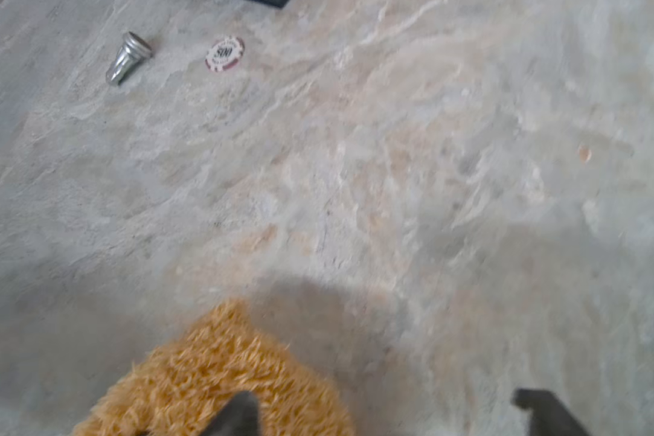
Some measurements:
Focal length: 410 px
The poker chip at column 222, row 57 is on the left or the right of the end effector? left
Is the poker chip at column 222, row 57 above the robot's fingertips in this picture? yes
